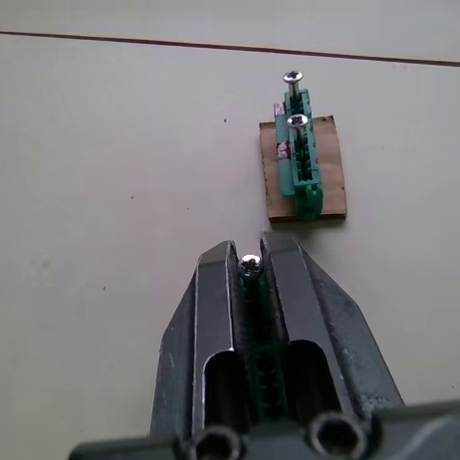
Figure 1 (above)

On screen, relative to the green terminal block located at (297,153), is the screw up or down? Down.
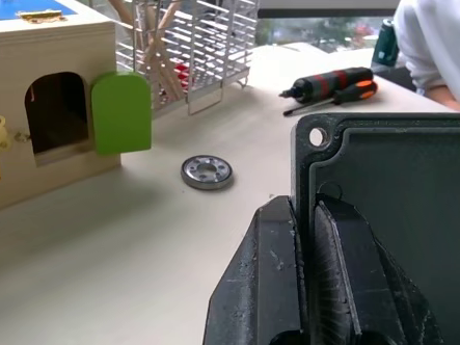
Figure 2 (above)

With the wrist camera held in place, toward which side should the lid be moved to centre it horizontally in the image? Left.
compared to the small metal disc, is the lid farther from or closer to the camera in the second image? Closer.
